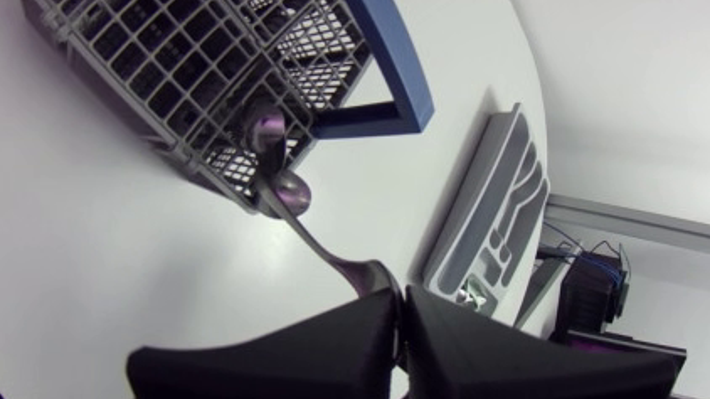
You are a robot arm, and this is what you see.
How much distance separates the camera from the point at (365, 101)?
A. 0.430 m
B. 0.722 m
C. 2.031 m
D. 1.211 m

A. 0.430 m

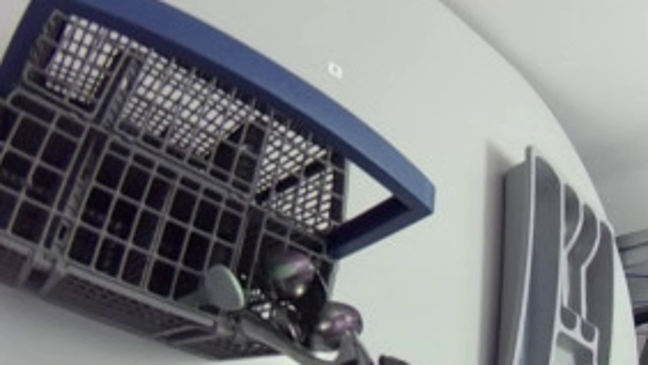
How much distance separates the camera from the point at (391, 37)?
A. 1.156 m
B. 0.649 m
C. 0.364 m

B. 0.649 m

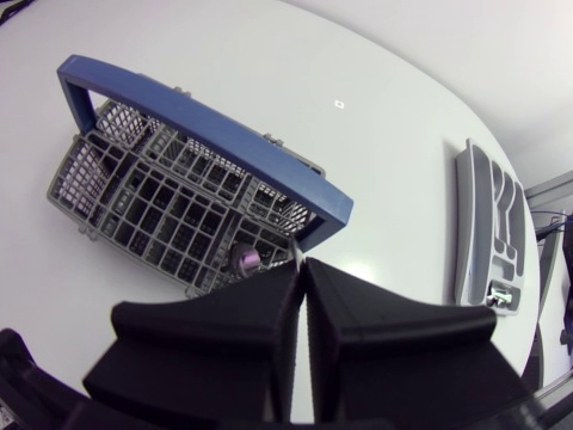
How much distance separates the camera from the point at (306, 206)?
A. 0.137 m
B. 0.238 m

A. 0.137 m

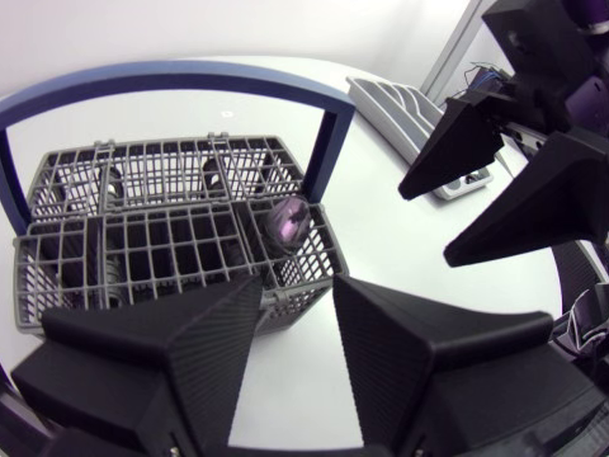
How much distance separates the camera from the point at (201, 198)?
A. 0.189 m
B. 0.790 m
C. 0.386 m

A. 0.189 m

